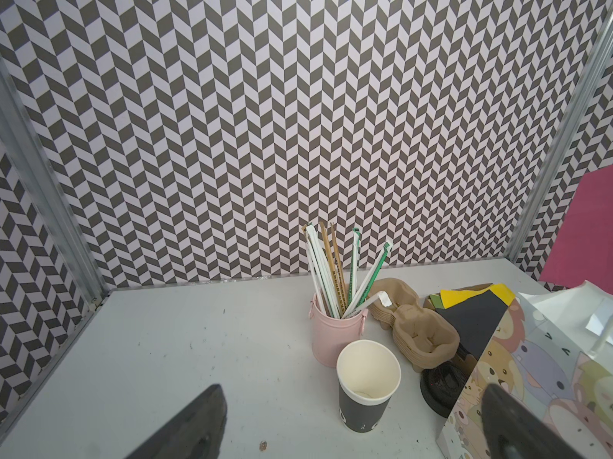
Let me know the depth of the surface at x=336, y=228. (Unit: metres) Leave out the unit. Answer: 0.688
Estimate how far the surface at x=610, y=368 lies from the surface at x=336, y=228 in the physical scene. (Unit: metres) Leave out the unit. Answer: 0.567
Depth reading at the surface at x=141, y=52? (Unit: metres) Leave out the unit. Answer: 0.517
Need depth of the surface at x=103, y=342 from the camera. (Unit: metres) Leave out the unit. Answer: 0.528
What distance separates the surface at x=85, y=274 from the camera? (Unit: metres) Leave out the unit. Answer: 0.647
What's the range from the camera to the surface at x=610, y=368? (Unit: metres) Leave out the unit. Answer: 0.144
